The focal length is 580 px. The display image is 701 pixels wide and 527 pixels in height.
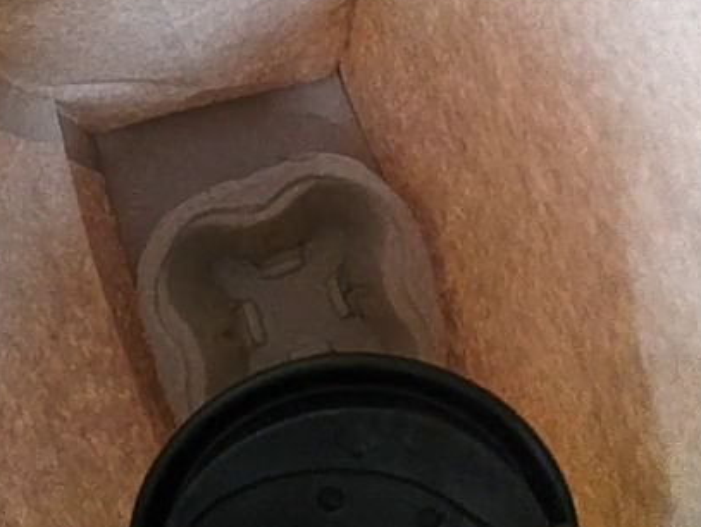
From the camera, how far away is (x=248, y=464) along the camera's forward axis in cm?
8.2

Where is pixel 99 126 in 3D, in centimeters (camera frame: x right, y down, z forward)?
(-10.8, -5.9, 23.0)

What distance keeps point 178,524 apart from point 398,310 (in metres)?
0.136

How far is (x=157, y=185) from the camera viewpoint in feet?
0.781

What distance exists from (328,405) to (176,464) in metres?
0.026

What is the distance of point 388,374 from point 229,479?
0.094 ft

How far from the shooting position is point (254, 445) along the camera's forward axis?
3.26 inches

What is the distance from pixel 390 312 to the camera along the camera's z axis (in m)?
0.206

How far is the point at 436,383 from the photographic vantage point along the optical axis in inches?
3.44

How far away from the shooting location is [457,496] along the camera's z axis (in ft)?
0.255

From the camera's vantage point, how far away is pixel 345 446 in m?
0.082

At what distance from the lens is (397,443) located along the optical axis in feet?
0.269

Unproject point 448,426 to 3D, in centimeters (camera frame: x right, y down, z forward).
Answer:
(1.5, 2.4, 8.4)

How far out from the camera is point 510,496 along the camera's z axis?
0.078 meters

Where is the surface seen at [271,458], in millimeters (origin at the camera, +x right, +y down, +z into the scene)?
(-12, 29, 82)
